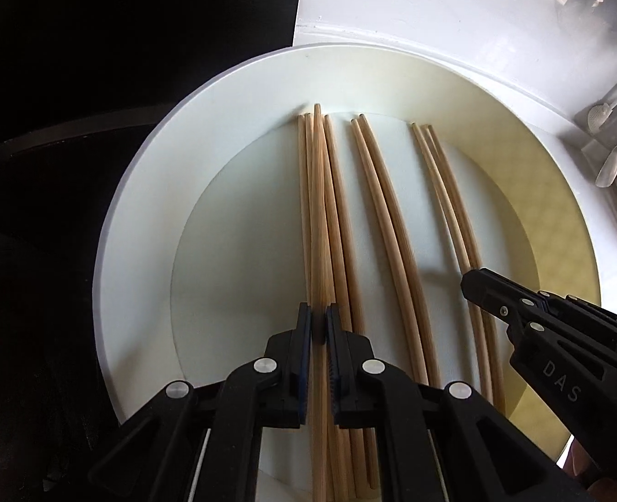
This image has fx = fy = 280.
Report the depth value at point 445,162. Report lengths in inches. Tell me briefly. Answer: Depth: 7.1 in.
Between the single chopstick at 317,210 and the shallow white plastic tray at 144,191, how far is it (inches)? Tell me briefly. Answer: The distance is about 3.4 in.
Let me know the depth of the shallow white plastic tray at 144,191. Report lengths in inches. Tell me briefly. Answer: Looks like 4.1 in.
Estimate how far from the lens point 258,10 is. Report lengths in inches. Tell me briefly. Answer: Somewhere near 4.7 in.
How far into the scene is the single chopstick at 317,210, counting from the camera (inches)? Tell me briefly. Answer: It's 5.8 in away.
